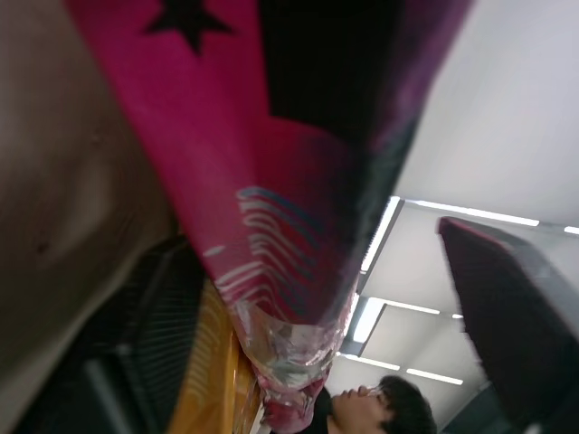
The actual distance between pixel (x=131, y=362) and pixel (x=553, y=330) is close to 72 mm.
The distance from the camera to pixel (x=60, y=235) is 70 mm.
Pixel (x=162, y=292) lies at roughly 68 mm from the camera.
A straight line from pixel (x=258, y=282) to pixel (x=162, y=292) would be 18 mm long.
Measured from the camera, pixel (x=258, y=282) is 71 mm away.
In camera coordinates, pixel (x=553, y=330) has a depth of 60 mm.
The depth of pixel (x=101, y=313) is 68 mm.
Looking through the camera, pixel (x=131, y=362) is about 61 mm away.
